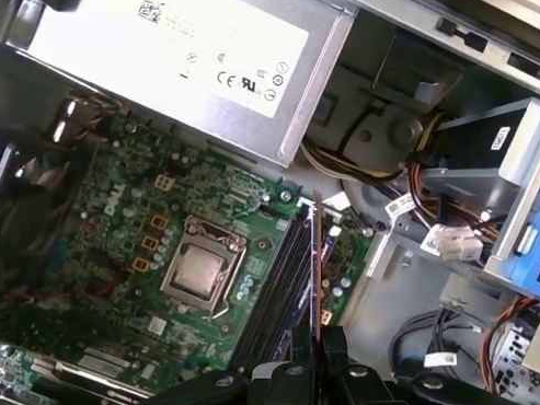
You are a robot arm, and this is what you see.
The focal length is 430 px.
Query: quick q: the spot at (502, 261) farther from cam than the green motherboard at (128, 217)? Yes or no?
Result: No.
